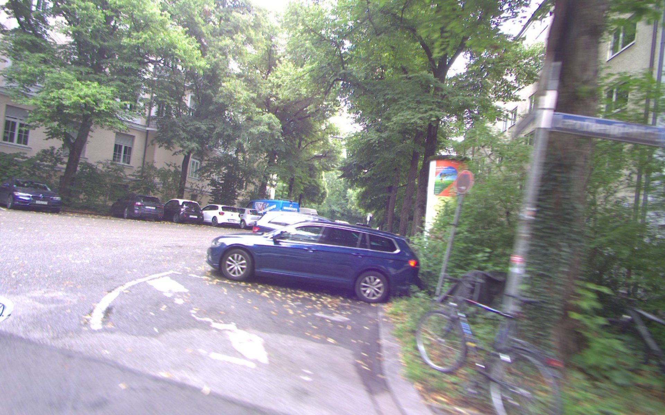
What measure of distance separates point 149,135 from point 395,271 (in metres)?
27.8

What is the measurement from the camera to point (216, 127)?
71.6ft

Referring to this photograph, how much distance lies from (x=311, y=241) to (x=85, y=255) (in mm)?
4902

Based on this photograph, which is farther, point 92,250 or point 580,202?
point 92,250

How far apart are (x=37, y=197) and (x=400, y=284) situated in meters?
16.4

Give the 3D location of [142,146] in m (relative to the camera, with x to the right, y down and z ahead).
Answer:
(-15.51, -5.47, 27.74)

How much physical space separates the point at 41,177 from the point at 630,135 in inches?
970

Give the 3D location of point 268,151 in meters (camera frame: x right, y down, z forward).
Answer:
(-6.88, -6.61, 35.72)

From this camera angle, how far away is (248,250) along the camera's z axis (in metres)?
7.33

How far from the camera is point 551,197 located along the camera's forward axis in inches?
148

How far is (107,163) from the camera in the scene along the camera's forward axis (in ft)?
85.6

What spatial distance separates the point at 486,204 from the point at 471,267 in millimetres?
1678

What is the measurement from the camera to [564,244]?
144 inches

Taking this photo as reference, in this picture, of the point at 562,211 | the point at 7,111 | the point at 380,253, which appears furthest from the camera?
the point at 7,111

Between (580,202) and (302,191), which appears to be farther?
(302,191)

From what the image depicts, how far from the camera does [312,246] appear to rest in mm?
6912

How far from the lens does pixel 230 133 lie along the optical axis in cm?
2145

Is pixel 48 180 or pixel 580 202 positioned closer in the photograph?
pixel 580 202

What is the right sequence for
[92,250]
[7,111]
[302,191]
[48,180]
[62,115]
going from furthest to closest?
1. [302,191]
2. [7,111]
3. [48,180]
4. [62,115]
5. [92,250]

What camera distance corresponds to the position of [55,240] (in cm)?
829

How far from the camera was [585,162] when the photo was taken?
12.4 ft

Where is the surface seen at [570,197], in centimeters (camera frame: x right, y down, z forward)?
(255, -20, 368)

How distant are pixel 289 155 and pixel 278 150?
170cm
